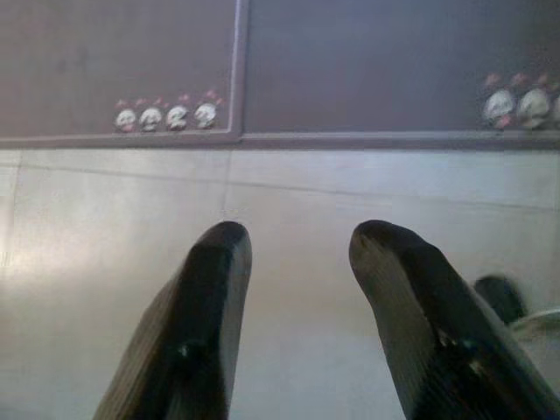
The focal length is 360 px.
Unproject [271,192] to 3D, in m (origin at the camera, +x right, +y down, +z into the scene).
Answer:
(-0.021, -0.033, 0.660)

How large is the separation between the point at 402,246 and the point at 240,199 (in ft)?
2.00

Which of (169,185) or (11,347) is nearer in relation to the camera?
(169,185)

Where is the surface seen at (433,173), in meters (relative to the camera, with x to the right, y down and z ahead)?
(0.249, -0.060, 0.586)

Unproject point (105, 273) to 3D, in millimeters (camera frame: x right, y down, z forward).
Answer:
(-382, 137, 760)

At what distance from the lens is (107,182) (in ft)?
2.52

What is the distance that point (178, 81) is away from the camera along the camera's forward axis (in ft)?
2.35

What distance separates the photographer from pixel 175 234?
0.71 metres

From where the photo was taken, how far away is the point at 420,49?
0.60m

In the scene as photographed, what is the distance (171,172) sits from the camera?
0.72 meters

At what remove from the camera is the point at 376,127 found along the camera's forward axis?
0.61m

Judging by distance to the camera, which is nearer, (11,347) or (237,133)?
(237,133)

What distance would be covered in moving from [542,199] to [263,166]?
0.46 m

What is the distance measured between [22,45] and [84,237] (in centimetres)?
51.9

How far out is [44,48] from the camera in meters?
0.85

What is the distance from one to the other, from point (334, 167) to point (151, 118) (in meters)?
0.39

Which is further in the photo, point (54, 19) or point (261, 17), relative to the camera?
point (54, 19)

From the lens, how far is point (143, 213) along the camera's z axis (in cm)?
73.4

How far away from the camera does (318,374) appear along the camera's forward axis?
618mm

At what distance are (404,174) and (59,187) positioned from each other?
0.75m

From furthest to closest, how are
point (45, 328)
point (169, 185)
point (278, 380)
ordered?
point (45, 328) → point (169, 185) → point (278, 380)

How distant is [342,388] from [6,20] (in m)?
1.16

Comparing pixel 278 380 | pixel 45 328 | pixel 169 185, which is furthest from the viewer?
pixel 45 328
